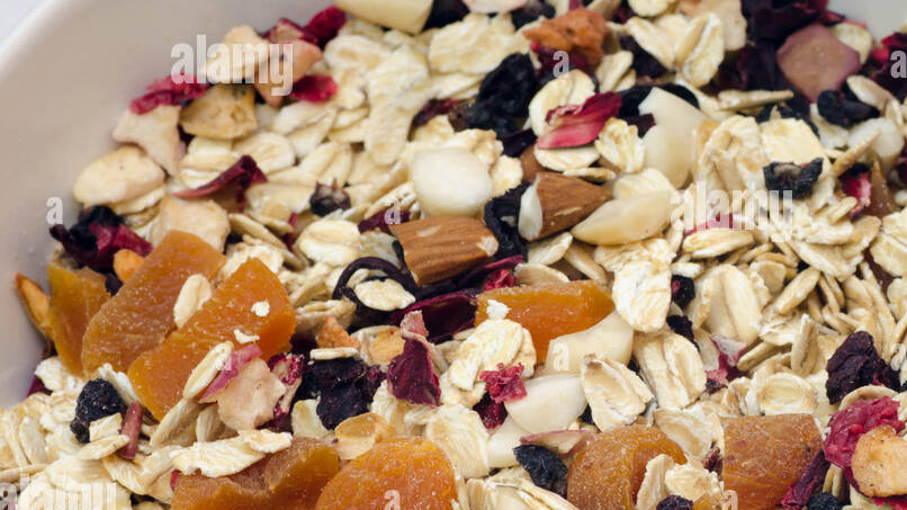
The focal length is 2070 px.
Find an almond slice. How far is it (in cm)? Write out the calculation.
Location: (443, 247)
Edge pixels: (401, 249), (496, 243)
Apparent span = √((496 − 401)² + (249 − 243)²) = 95 px
Physical span ≈ 1.3 cm
Distance from the camera = focal length × physical span / apparent span = 2070 × 1.3 / 95 = 28.3 cm
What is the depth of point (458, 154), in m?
0.294
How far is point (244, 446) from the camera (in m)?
0.260
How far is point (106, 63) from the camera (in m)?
0.292
